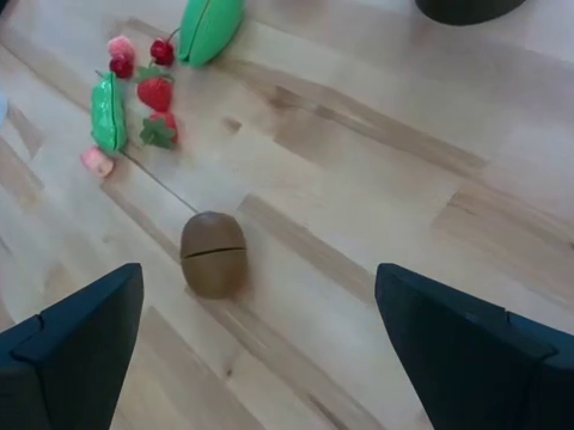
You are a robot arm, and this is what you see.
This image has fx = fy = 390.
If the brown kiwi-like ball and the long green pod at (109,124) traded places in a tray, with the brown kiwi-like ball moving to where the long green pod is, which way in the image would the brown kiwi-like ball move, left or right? Left
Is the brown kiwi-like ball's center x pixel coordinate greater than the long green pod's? Yes
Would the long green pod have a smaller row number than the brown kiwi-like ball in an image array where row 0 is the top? Yes
